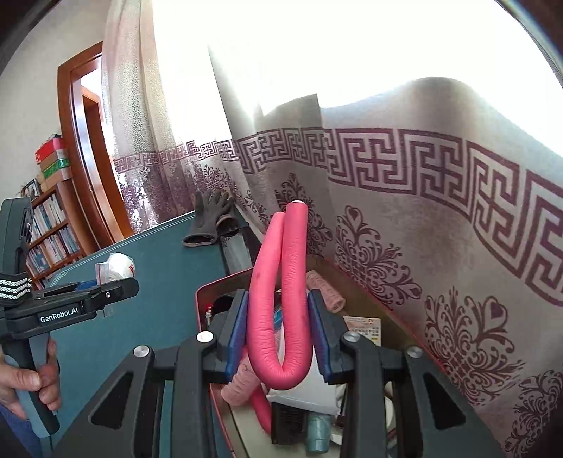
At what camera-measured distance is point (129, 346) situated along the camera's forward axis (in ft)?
0.80

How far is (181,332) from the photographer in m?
0.26

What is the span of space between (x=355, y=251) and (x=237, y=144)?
0.596 feet

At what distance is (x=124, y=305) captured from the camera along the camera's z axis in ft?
1.05

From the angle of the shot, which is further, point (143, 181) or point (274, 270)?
point (143, 181)

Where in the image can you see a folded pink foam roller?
(278,303)

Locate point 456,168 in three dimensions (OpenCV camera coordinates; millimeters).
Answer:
(96, -38, 81)

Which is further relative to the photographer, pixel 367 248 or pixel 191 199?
pixel 191 199

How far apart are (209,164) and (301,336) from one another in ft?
2.25

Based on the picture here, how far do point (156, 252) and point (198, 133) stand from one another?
0.39 meters

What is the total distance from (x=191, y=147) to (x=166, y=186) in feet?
0.55

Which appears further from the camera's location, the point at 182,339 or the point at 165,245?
the point at 165,245

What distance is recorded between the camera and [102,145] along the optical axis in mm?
1263

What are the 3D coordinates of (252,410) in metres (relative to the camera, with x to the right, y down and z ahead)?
(-0.023, 0.158, 0.155)

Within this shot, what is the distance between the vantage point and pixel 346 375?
0.211 ft

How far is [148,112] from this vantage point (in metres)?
0.55

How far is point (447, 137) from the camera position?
7.8 centimetres

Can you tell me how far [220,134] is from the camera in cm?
40.8
